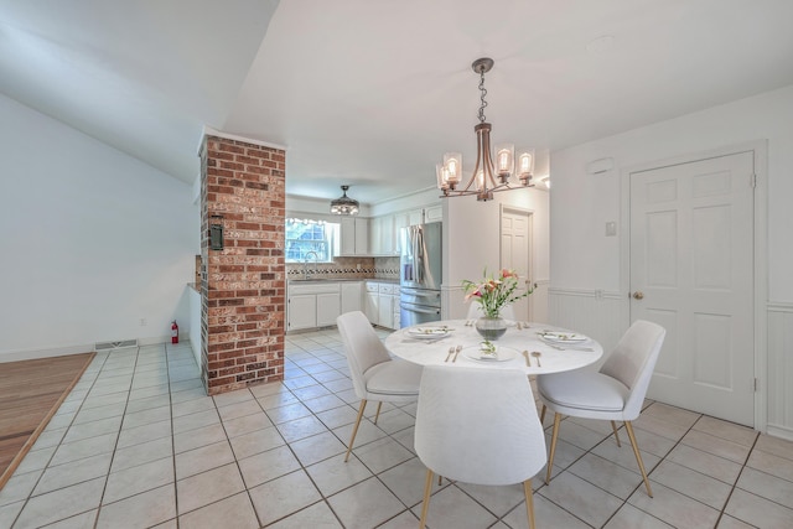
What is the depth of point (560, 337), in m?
1.94
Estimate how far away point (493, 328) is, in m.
1.95
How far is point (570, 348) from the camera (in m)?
1.78
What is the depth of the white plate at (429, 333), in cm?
203.7
